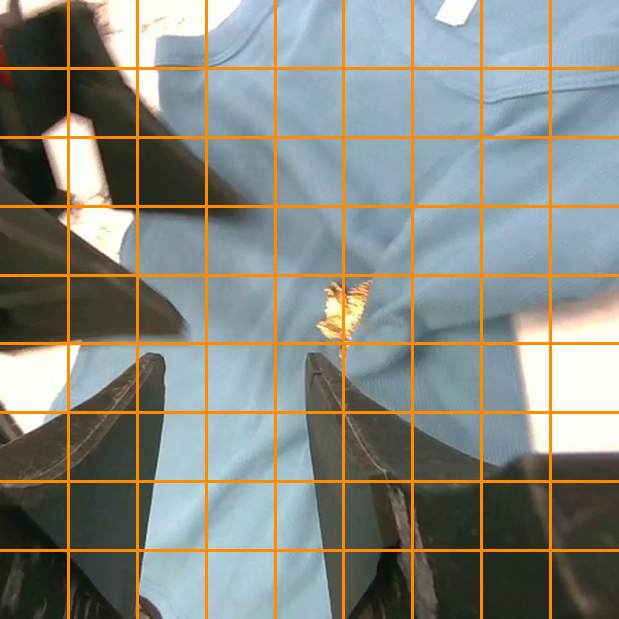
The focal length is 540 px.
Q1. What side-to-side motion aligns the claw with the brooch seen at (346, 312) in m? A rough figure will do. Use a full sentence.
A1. Centering the tool tip on the brooch seen at (346, 312) calls for a sideways translation of 0.05 m right.

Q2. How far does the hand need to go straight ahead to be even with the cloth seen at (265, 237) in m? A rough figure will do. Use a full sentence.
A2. For the fingertips to be even with the cloth seen at (265, 237), the arm must advance 0.14 m.

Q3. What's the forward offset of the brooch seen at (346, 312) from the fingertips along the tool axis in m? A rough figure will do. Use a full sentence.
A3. Depth-wise, along the approach, the brooch seen at (346, 312) lies in front of the fingers by 0.08 m.

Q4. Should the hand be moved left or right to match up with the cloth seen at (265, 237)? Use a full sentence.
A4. Horizontally, the cloth seen at (265, 237) is offset from the gripper to the right.

